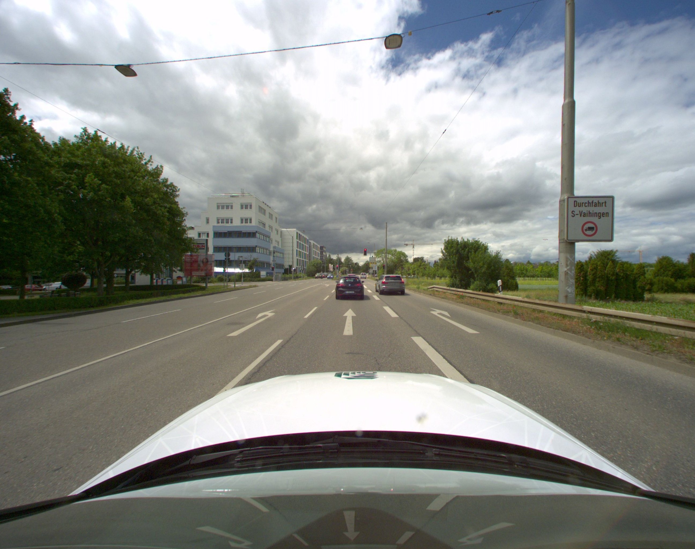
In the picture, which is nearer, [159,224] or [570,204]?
[570,204]

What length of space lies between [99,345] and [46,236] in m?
11.1

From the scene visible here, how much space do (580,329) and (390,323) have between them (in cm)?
446

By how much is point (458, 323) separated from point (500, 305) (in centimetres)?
310

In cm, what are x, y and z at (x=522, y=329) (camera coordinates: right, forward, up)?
(453, 691, -147)

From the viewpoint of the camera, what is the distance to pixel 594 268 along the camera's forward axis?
83.5 ft

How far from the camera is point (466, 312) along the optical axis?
9.73 m

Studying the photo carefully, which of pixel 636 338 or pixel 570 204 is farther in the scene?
pixel 570 204

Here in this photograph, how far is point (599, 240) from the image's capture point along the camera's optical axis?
7370 millimetres

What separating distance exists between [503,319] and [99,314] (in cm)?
1584

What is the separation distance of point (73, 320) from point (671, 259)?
56310 millimetres

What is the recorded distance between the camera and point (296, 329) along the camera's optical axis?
7254 millimetres

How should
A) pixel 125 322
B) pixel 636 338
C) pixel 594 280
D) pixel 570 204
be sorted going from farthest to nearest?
1. pixel 594 280
2. pixel 125 322
3. pixel 570 204
4. pixel 636 338

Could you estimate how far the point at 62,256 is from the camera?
13962 millimetres

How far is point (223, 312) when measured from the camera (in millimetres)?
10912

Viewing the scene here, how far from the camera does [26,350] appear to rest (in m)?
5.59

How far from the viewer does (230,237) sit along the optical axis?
66.1 meters

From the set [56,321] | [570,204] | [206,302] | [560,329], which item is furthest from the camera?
[206,302]

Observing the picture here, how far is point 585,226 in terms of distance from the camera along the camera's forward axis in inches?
284

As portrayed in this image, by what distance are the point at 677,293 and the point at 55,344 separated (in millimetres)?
51105

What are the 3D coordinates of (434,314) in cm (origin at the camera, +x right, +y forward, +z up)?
(296, 940, -150)

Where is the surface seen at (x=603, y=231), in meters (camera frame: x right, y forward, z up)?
(6.93, 7.17, 1.12)
